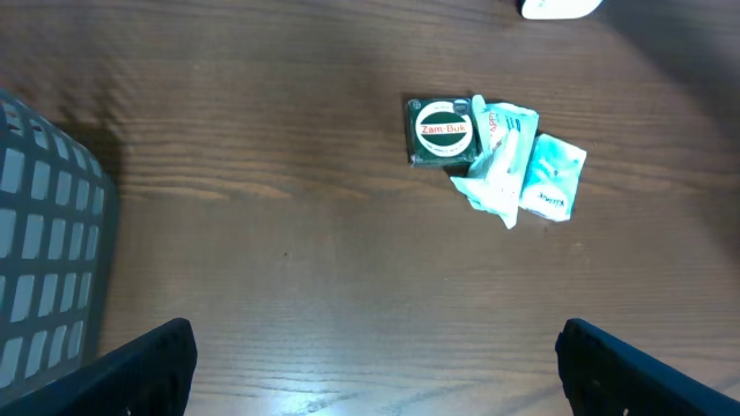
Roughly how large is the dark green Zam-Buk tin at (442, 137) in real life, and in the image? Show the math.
Actual span ≈ 6.7 cm
Edge pixels: (442, 98), (442, 165)
Apparent span = 165 - 98 = 67 px
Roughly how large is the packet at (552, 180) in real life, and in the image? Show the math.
Actual span ≈ 7.8 cm
Edge pixels: (543, 216), (562, 141)
Apparent span = √((562 - 543)² + (216 - 141)²) = 77 px
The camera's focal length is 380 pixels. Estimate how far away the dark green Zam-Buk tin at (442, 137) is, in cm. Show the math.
Distance = focal length × actual span / apparent span = 380 × 6.7 / 67 = 38.0 cm
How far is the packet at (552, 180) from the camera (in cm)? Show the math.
Distance = focal length × actual span / apparent span = 380 × 7.8 / 77 = 38.5 cm
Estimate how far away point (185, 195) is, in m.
0.353
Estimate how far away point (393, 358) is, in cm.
34.8
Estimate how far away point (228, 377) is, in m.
0.332
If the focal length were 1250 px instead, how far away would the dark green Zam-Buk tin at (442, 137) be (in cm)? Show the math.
Distance = focal length × actual span / apparent span = 1250 × 6.7 / 67 = 125.0 cm
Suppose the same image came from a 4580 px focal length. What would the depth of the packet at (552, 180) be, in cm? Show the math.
Distance = focal length × actual span / apparent span = 4580 × 7.8 / 77 = 463.9 cm
